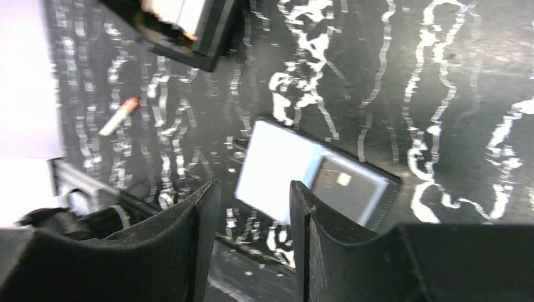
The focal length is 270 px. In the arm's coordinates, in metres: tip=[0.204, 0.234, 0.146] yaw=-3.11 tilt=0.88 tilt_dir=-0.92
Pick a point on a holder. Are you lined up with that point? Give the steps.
Holder: pixel (352, 185)
Where the gripper would land if lowered straight down: (336, 151)
Error right in the image ≈ 0.017 m
Error up in the image ≈ -0.029 m
Image right, in the arm's axes = (cos(yaw), sin(yaw)) = (cos(-3.11), sin(-3.11)) = (-1.000, -0.032)
Image up, in the arm's axes = (-sin(yaw), cos(yaw)) = (0.032, -1.000)
Move = error right × image right + error up × image up = 0.017 × (-1.000, -0.032) + (-0.029) × (0.032, -1.000) = (-0.018, 0.028) m
Target = tip + move = (0.204, 0.234) + (-0.018, 0.028) = (0.186, 0.262) m
Length of the move = √((-0.018)² + 0.028²) = 0.033 m
Lined up (within 0.02 m)? 0.033 ≥ 0.02, so no
